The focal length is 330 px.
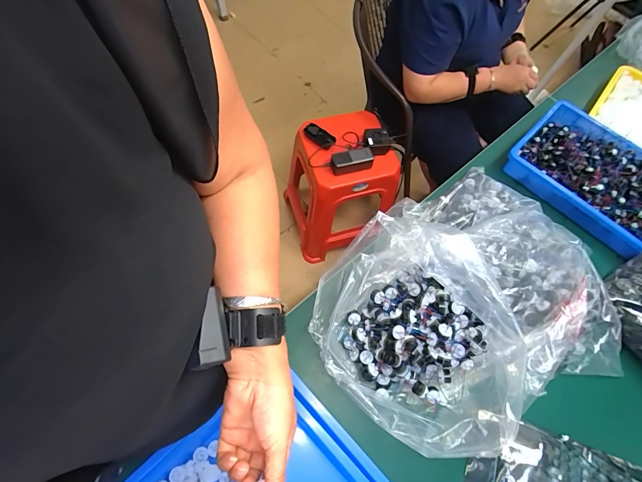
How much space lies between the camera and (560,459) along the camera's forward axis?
0.502 metres

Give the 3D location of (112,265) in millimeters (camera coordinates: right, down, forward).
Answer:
(-115, 14, 183)

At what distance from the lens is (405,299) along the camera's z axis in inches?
21.41

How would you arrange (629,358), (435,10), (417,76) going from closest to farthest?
(629,358)
(435,10)
(417,76)

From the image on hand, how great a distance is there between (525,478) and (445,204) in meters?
0.468

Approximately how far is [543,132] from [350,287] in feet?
2.256

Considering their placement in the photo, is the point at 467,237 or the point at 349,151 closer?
the point at 467,237

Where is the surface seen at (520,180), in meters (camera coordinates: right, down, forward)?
(0.459, -0.139, 0.749)

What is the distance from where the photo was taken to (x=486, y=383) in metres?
0.538

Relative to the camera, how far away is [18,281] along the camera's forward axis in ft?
0.521

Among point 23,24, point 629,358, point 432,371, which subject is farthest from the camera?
point 629,358

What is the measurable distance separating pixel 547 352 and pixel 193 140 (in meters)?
0.566

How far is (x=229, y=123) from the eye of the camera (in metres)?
0.287

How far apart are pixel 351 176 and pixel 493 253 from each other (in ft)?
2.043

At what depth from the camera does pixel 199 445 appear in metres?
0.493

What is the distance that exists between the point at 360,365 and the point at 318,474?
6.72 inches

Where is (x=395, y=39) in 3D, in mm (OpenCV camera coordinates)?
(233, -627, 1024)

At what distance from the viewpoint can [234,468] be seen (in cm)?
30.5

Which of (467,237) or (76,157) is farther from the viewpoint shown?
(467,237)

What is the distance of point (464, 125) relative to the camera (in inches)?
42.04

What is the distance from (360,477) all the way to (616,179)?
782mm

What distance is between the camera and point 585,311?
20.20 inches

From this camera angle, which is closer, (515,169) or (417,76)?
(515,169)
